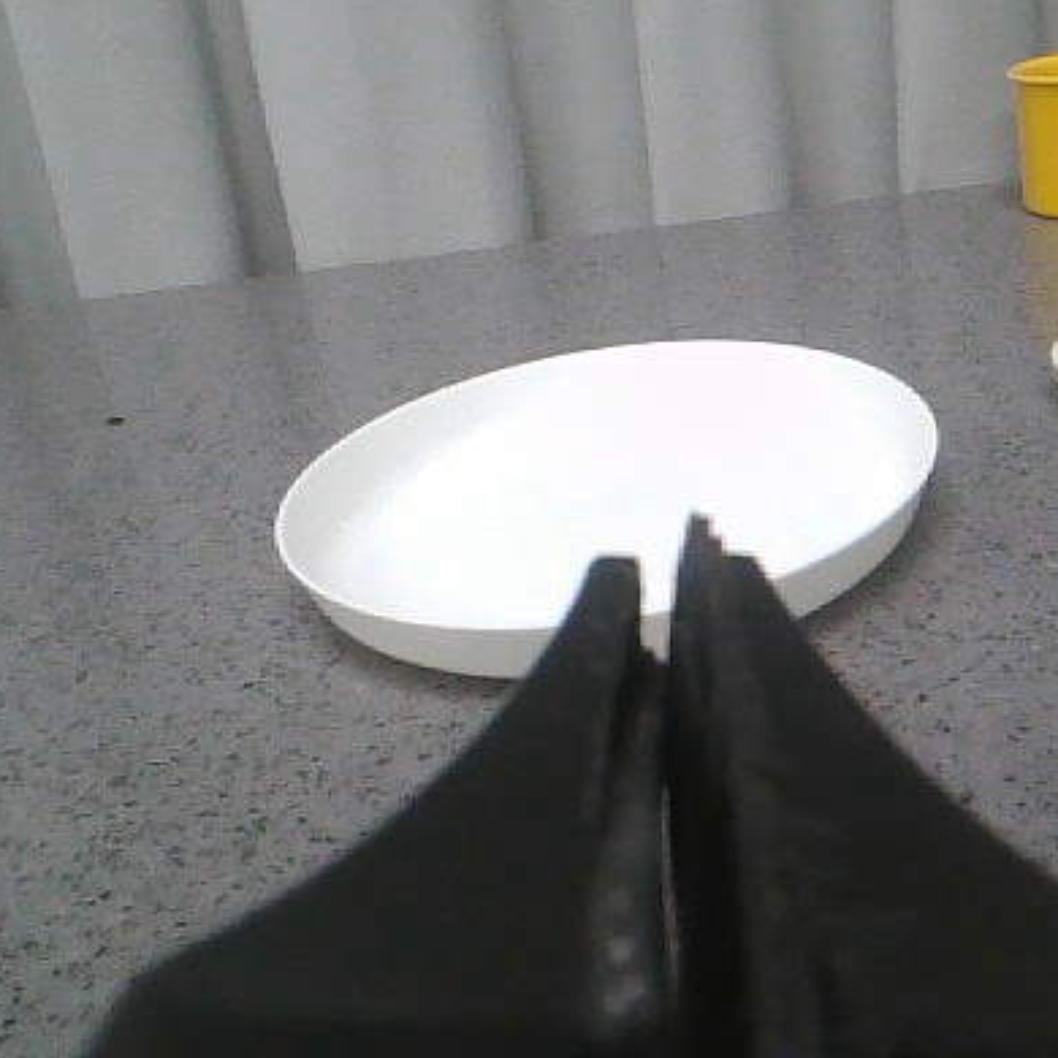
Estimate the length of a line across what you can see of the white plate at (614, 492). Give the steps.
True span ≈ 17.5 cm
Edge pixels: (281, 563), (940, 443)
Span in the image = √((940 − 281)² + (563 − 443)²) = 670 px
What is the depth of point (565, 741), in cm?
8.5
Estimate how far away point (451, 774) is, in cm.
8.1
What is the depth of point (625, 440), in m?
0.438
